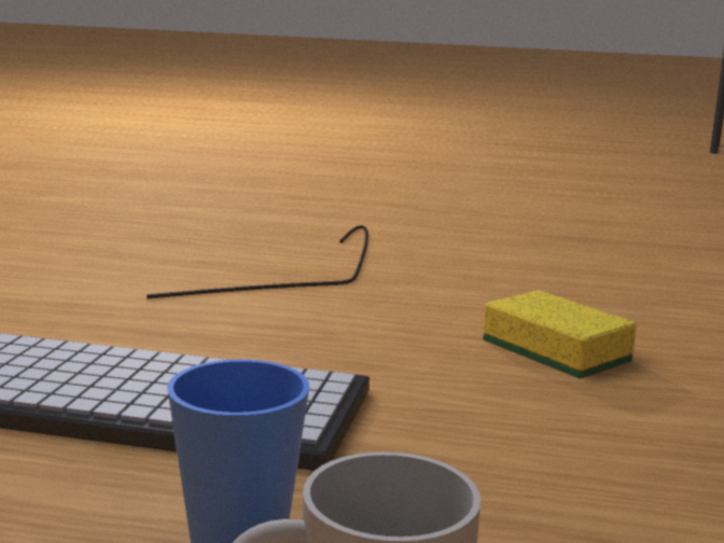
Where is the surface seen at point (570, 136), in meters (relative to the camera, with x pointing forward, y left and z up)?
(2.043, -0.433, 0.281)

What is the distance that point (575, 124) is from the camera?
2227 millimetres

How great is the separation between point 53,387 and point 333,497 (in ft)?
0.969

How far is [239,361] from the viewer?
20.98 inches

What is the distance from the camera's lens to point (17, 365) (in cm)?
70.9

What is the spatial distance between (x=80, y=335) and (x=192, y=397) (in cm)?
33.1

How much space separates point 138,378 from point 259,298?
0.816 feet

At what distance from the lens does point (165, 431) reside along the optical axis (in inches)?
24.49

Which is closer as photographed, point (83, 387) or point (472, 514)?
point (472, 514)

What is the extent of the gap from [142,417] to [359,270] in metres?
0.422

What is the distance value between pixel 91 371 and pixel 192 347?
114 millimetres

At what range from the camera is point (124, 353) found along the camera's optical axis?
73.7 cm

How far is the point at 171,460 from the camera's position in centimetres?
61.4

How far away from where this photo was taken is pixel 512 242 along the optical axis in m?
1.169

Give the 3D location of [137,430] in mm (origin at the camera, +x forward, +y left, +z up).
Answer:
(625, 142, -101)

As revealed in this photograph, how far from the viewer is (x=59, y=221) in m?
1.187

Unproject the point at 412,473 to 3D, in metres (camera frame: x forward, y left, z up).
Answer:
(0.461, -0.023, -0.095)

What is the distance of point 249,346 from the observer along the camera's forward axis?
80.9 centimetres

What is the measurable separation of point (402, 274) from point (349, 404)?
369 mm
